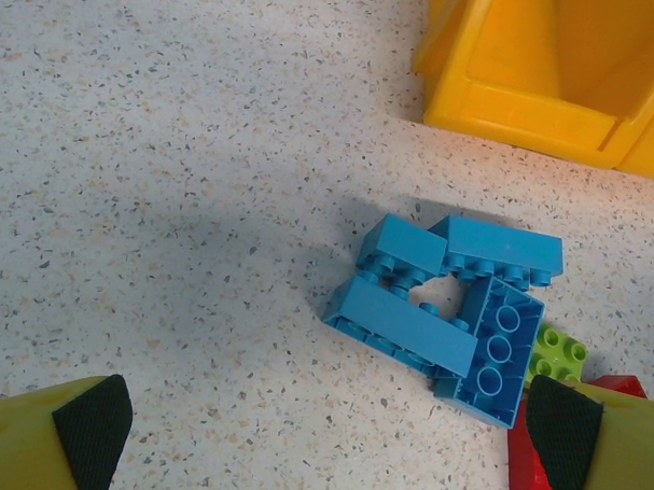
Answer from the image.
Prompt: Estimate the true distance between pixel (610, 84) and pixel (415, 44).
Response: From pixel (610, 84) to pixel (415, 44) it is 11.7 centimetres.

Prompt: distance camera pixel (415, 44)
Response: Seen from the camera, pixel (415, 44) lies at a depth of 27.2 centimetres.

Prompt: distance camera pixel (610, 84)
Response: Pixel (610, 84) lies at roughly 24.3 centimetres from the camera.

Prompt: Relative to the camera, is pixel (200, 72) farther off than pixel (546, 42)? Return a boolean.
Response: False

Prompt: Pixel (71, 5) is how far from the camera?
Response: Pixel (71, 5) is at a depth of 22.3 centimetres.

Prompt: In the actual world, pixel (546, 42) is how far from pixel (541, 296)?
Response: The distance from pixel (546, 42) to pixel (541, 296) is 18.6 centimetres.

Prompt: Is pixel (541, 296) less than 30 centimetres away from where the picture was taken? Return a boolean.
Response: True

